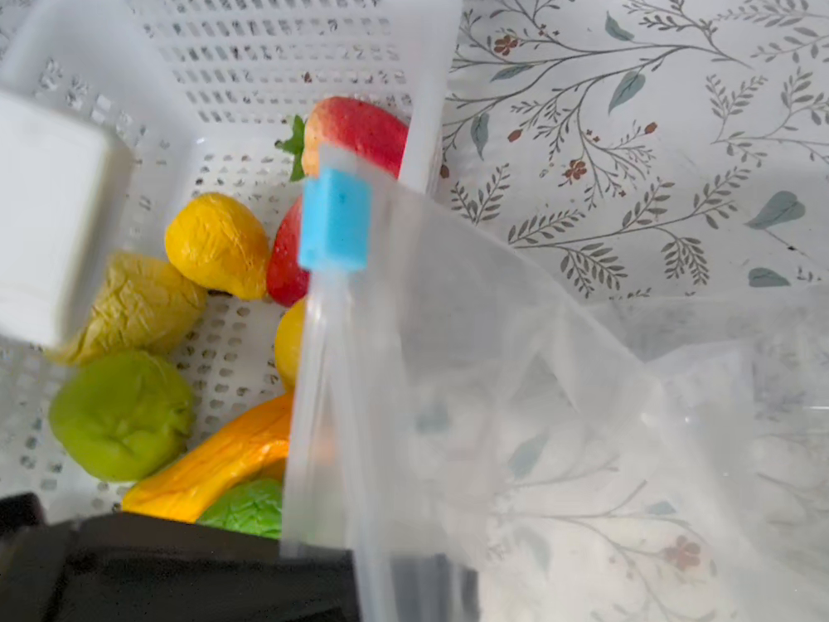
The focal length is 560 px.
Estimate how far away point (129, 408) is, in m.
0.294
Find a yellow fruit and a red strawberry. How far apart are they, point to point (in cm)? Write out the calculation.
Yellow fruit: at (215, 240), depth ≈ 31.7 cm
Red strawberry: at (292, 284), depth ≈ 32.2 cm
Offset across the image ≈ 4.8 cm
Depth offset = 32.2 - 31.7 = 0.5 cm
Total distance = sqrt(offset across the image^2 + depth offset^2) = sqrt(4.8^2 + 0.5^2) = 4.8 cm
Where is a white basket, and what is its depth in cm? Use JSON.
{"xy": [187, 50], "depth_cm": 34.5}
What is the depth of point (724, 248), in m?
0.313
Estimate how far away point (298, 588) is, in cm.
10.7
